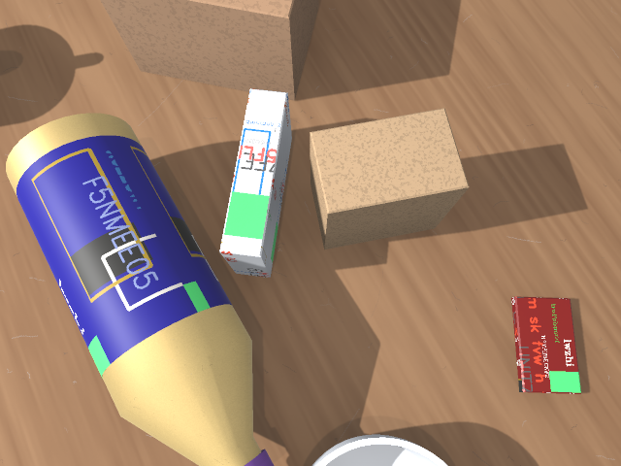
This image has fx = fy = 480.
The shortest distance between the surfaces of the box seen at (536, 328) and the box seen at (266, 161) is 14.1 centimeters.
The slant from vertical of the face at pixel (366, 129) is 90°.
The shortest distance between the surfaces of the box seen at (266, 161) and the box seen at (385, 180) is 1.6 centimeters.
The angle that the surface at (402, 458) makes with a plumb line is 90°.
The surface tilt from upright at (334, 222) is 0°.
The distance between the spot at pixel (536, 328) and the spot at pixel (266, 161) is 17.5 centimeters.
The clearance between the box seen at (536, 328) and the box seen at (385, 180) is 5.9 centimeters.
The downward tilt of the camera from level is 74°.
